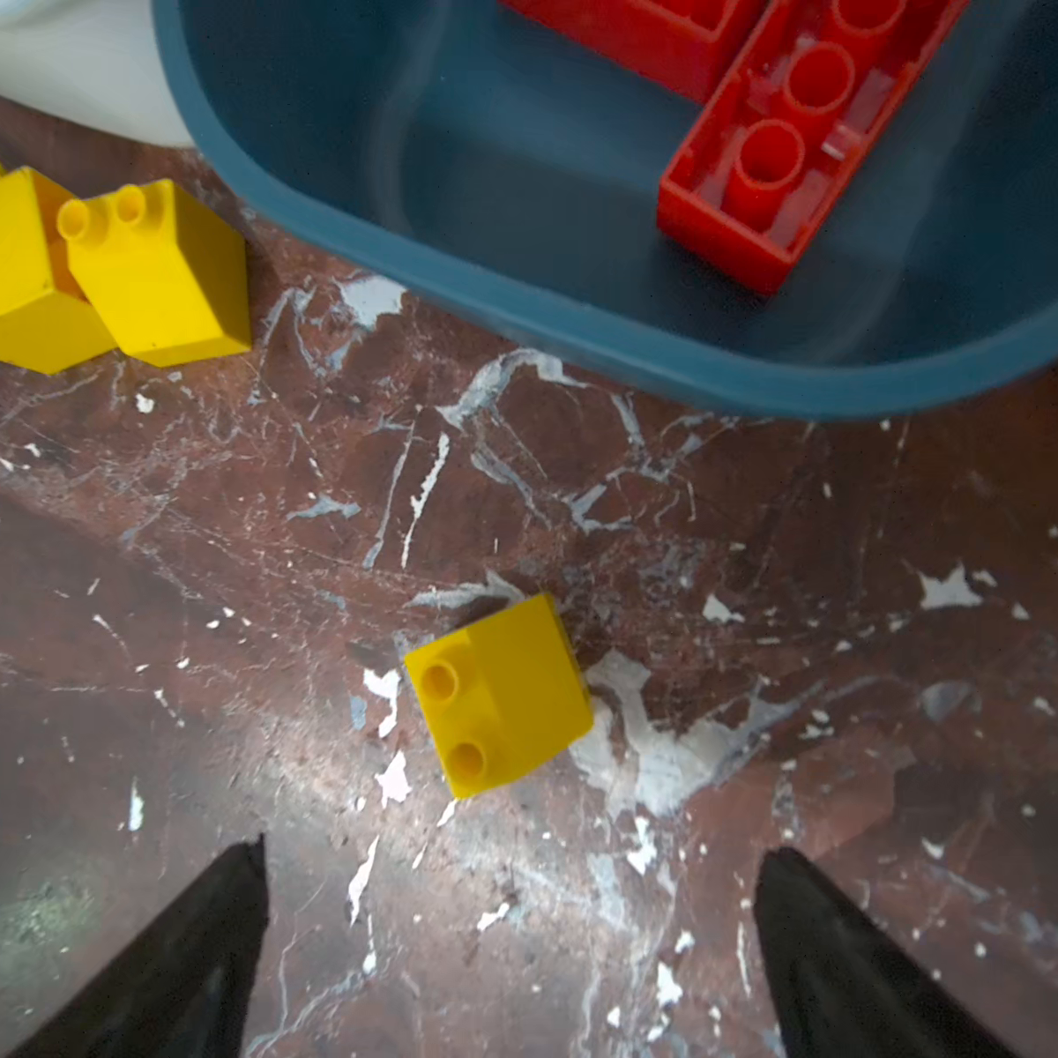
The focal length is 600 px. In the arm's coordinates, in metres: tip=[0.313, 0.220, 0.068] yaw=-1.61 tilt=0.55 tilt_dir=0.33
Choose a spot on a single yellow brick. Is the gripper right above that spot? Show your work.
Single yellow brick: at (500, 698)
Spot straight below the gripper: (556, 756)
Gap right in the image ≈ -0.009 m
Gap up in the image ≈ 0.019 m
Image right, in the arm's axes = (cos(yaw), sin(yaw)) = (cos(-1.61), sin(-1.61)) = (-0.039, -0.999)
Image up, in the arm's axes = (-sin(yaw), cos(yaw)) = (0.999, -0.039)
Move = gap right * image right + gap up * image up = -0.009 * (-0.039, -0.999) + 0.019 * (0.999, -0.039) = (0.019, 0.008) m
Target = tip + move = (0.313, 0.220) + (0.019, 0.008) = (0.332, 0.228) m
Length of the move = sqrt(0.019^2 + 0.008^2) = 0.021 m
Lined up (within 0.02 m)? 0.021 >= 0.02, so no
